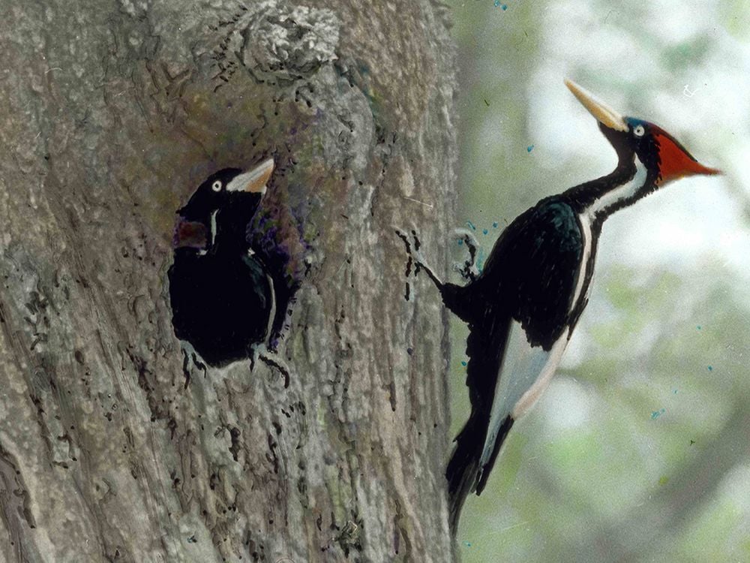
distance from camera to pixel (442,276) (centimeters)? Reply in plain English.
Somewhere near 114.4cm.

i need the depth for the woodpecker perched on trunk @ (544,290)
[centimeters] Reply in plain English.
Somewhere near 114.2cm.

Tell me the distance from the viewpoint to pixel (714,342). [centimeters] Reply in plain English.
It's roughly 116.4cm from the lens.

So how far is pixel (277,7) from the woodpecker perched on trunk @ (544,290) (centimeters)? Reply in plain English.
Somewhere around 39.0cm.

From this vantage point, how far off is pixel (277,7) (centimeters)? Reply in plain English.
104.5cm or so.

